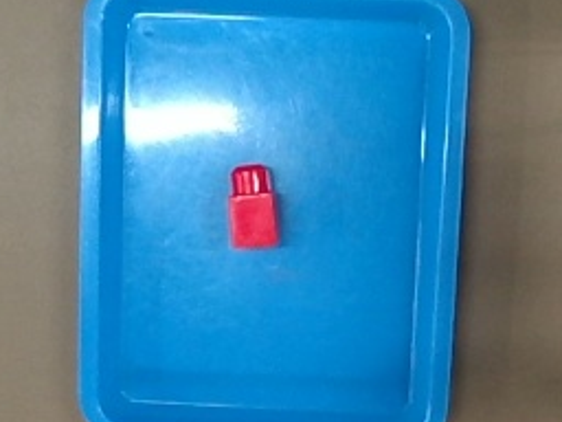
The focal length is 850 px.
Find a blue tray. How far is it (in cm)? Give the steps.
Location: (308, 343)
Edges: (81, 205), (458, 220)
Apparent span = sqrt((458 - 81)**2 + (220 - 205)**2) = 377 px
True span ~ 26.2 cm
Depth = focal length * true span / apparent span = 850 * 26.2 / 377 = 59.1 cm
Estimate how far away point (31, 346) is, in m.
0.630
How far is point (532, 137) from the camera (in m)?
0.615
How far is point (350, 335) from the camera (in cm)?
63.0
